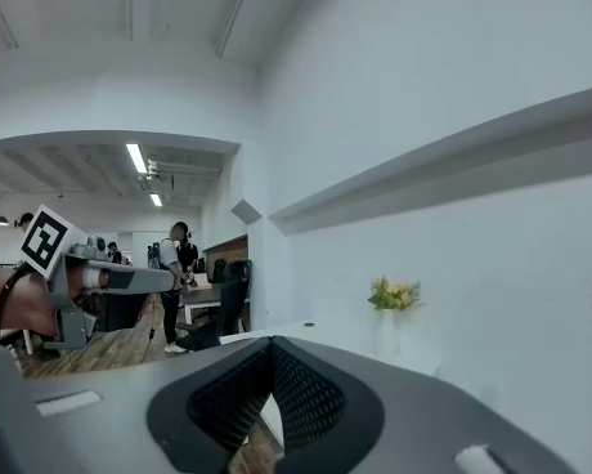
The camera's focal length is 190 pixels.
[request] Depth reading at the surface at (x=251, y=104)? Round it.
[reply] 6 ft
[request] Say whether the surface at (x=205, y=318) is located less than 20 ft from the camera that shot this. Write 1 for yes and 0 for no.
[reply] 1
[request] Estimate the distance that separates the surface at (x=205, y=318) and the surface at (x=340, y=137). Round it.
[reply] 13 ft
